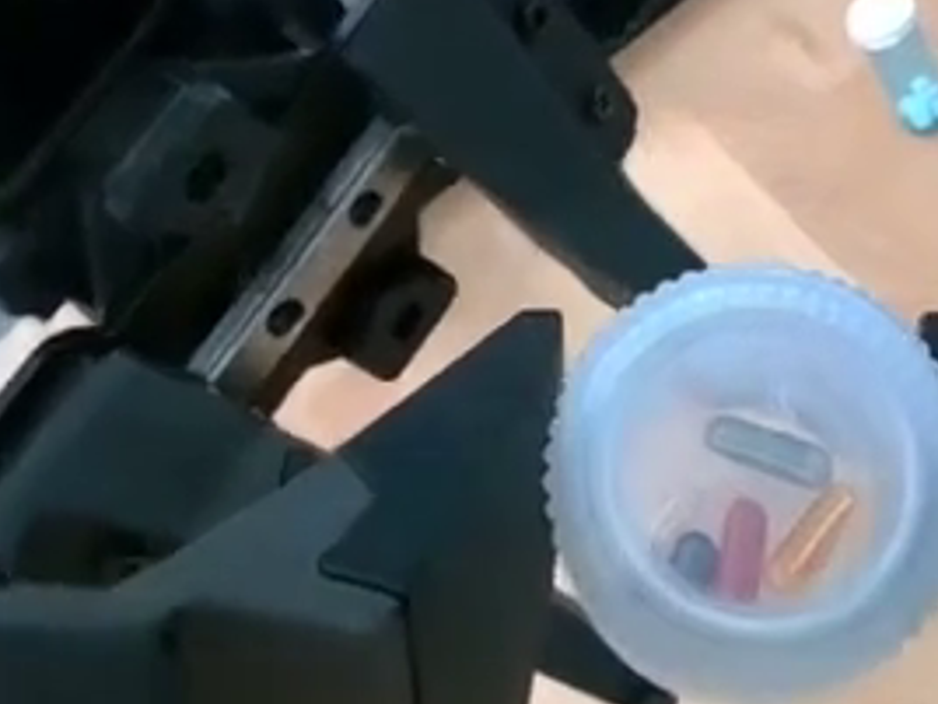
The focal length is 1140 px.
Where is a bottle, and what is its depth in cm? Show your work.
Pixel: (754, 485)
Edge pixels: (763, 267), (763, 702)
Size in the image = 702 - 267 = 435 px
Real size ≈ 3.0 cm
Depth = focal length · real size / size in the image = 1140 · 3.0 / 435 = 7.9 cm
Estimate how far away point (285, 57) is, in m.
0.160
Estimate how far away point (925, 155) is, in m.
0.459
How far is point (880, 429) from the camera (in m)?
0.081
